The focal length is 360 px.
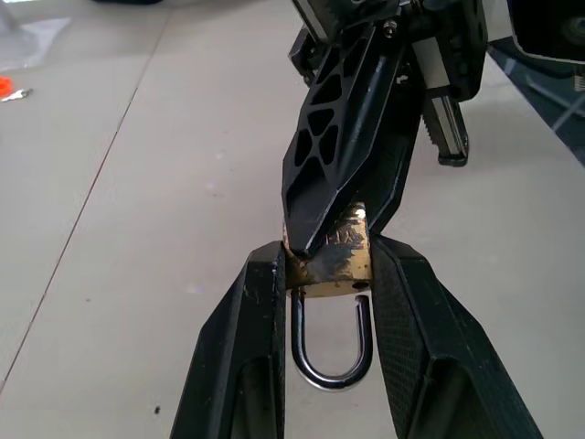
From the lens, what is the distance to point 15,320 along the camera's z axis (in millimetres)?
209

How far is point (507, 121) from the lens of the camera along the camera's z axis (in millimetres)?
297

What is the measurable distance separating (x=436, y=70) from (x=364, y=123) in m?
0.033

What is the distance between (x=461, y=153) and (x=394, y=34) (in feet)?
0.182

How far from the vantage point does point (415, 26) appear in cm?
10.2

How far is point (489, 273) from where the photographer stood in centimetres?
20.5

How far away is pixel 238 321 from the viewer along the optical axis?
0.214 feet

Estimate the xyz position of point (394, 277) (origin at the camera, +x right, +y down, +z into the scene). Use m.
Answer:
(0.021, 0.012, 0.075)

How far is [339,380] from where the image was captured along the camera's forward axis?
8.7 cm

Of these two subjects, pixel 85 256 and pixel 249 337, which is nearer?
pixel 249 337

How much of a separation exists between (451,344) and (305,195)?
53 mm

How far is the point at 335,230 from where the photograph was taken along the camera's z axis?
0.319ft

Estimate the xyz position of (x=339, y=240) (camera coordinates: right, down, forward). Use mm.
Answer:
(12, 5, 93)

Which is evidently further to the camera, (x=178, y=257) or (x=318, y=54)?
(x=178, y=257)

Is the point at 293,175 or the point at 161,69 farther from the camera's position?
the point at 161,69

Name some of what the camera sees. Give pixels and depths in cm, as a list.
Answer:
- brass padlock [331, 262]: 9.0 cm

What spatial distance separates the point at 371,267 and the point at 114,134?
12.05 inches

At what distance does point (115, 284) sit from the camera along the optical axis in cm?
22.1
